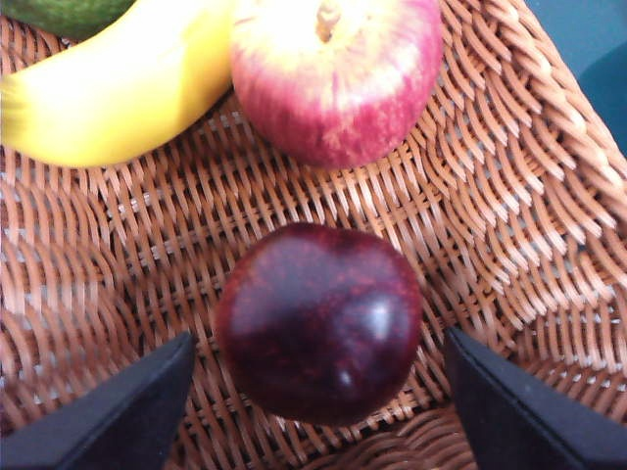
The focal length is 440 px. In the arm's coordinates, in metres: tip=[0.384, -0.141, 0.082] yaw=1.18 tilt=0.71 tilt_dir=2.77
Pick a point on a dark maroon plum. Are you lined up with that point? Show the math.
Dark maroon plum: pixel (318, 315)
Where the gripper would land if it went straight down: (324, 342)
Offset right in the picture ≈ -0.001 m
Offset up in the picture ≈ 0.004 m
Picture right, in the arm's axes = (cos(yaw), sin(yaw)) = (cos(1.18), sin(1.18)) = (0.381, 0.925)
Picture up, in the arm's axes = (-sin(yaw), cos(yaw)) = (-0.925, 0.381)
Move = offset right × picture right + offset up × picture up = -0.001 × (0.381, 0.925) + 0.004 × (-0.925, 0.381) = (-0.004, 0.001) m
Goal = tip + move = (0.384, -0.141) + (-0.004, 0.001) = (0.380, -0.140) m
Length of the move = √((-0.004)² + 0.001²) = 0.004 m
Lined up (within 0.02 m)? 0.004 < 0.02, so yes
